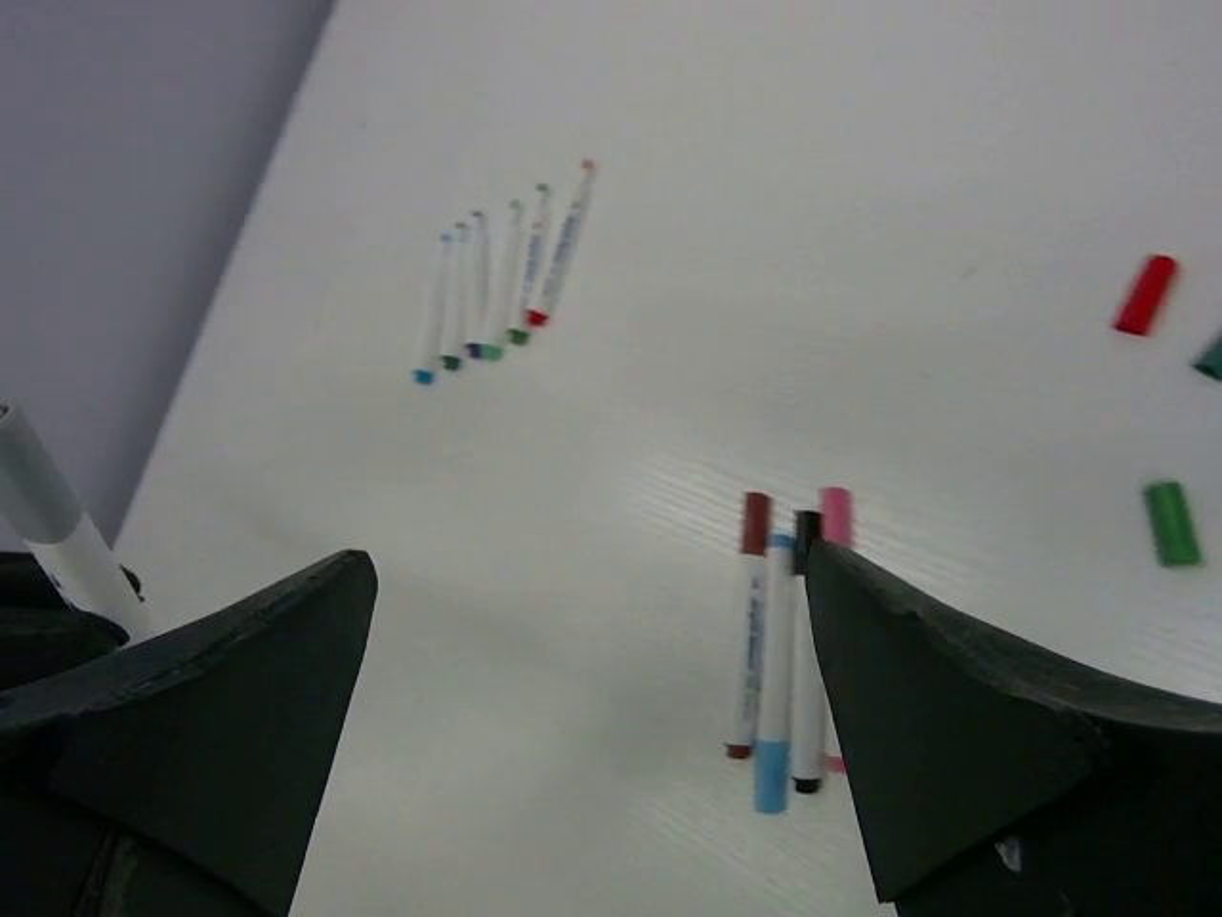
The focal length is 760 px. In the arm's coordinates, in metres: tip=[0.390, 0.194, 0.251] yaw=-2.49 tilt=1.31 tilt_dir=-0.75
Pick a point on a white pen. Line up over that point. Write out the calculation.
White pen: pixel (90, 564)
Going straight down, the gripper lands at: (881, 669)
Offset right in the picture ≈ -0.116 m
Offset up in the picture ≈ 0.007 m
Picture right, in the arm's axes = (cos(yaw), sin(yaw)) = (cos(-2.49), sin(-2.49)) = (-0.795, -0.606)
Picture up, in the arm's axes = (-sin(yaw), cos(yaw)) = (0.606, -0.795)
Move = offset right × picture right + offset up × picture up = -0.116 × (-0.795, -0.606) + 0.007 × (0.606, -0.795) = (0.096, 0.065) m
New position = tip + move = (0.390, 0.194) + (0.096, 0.065) = (0.486, 0.259) m
Distance to move = √(0.096² + 0.065²) = 0.116 m
Lined up before moving (within 0.02 m)? 0.116 ≥ 0.02, so no
